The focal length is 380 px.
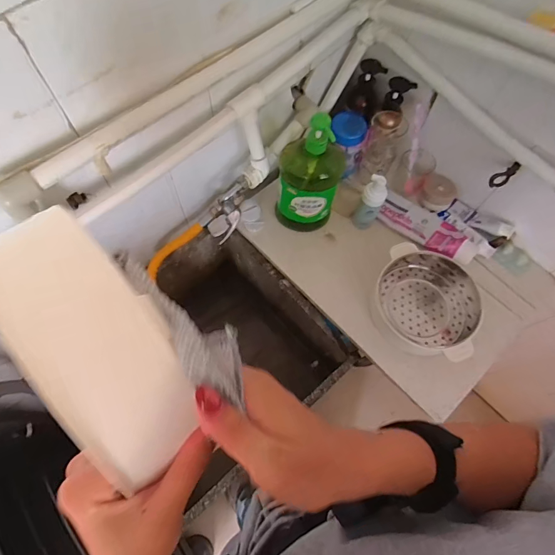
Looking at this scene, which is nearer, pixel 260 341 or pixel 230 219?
pixel 230 219

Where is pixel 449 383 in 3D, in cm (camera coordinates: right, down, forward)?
(31.0, 19.3, 69.8)

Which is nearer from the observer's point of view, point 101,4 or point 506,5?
point 101,4

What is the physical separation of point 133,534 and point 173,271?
0.664 m

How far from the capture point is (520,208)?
2.463ft

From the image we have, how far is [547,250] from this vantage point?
2.515 ft

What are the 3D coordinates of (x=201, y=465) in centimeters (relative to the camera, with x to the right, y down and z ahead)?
(-4.4, 10.9, 21.7)

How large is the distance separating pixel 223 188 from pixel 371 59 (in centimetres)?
37.8

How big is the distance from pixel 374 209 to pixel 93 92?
521 millimetres

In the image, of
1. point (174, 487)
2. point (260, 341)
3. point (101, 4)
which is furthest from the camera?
point (260, 341)

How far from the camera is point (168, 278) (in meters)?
0.820

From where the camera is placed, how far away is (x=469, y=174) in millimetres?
790

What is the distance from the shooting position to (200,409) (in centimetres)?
18.8

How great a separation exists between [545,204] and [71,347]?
2.585 ft

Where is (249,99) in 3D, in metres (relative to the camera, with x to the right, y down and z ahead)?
(-0.043, -0.273, 0.595)

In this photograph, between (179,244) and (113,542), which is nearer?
(113,542)

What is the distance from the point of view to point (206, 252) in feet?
2.835

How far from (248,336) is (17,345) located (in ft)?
3.228

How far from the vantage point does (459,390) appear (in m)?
0.696

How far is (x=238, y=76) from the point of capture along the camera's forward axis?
0.576 m

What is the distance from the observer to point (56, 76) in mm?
403

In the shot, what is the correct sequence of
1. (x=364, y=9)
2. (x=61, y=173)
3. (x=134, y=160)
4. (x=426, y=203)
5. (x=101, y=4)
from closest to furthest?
(x=101, y=4), (x=61, y=173), (x=134, y=160), (x=364, y=9), (x=426, y=203)

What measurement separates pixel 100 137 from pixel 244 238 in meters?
0.391
